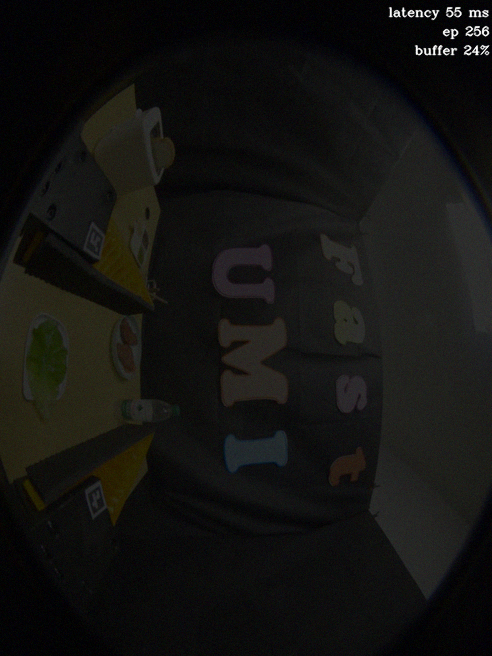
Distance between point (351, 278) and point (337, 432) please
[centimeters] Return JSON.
{"answer_cm": 88.7}
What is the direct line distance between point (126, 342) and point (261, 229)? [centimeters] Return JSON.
{"answer_cm": 93.1}
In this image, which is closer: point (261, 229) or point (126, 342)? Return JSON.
{"answer": "point (126, 342)"}
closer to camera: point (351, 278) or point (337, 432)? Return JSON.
{"answer": "point (337, 432)"}
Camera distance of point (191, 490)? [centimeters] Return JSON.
{"answer_cm": 74.8}
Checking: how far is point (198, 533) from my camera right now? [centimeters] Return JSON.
{"answer_cm": 68.4}
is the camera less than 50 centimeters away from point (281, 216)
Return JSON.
{"answer": false}
